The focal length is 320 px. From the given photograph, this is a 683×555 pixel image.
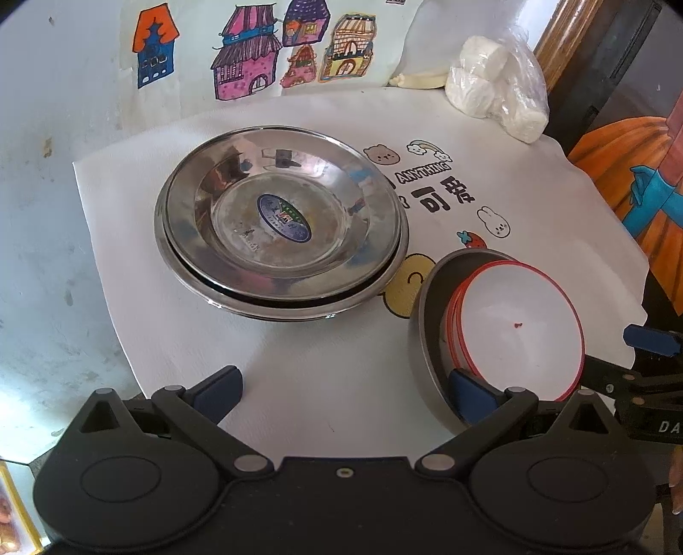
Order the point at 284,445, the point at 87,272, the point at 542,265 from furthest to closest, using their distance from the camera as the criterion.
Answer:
the point at 87,272, the point at 542,265, the point at 284,445

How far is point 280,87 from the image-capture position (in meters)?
0.310

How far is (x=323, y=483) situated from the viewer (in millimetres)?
54

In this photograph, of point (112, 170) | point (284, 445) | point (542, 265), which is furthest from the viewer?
point (542, 265)

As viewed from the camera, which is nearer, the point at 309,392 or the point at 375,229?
the point at 309,392

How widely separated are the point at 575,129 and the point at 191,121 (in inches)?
35.34

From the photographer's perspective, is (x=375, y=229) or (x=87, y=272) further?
(x=87, y=272)

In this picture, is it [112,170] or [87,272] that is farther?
[87,272]

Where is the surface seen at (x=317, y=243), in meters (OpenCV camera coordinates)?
(-0.018, -0.033, 0.210)

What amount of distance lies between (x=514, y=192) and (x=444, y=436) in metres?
0.312

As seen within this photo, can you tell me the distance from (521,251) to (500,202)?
0.069m

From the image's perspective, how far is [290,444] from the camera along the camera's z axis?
0.152 metres

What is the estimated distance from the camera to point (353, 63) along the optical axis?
1.106ft

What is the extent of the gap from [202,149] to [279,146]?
0.061 metres

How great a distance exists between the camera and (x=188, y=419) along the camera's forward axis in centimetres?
7.3

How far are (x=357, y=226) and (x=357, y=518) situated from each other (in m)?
0.192

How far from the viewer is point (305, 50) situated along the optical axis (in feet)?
0.923

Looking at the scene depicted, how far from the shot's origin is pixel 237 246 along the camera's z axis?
0.192 m

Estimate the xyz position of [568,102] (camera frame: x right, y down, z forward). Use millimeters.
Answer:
(601, -513, 580)

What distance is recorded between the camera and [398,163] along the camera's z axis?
30.2 centimetres

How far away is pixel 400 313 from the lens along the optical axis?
21.0 centimetres

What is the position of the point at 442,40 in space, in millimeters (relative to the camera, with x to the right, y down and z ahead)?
(159, -413, 381)

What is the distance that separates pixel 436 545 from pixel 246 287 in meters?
0.145
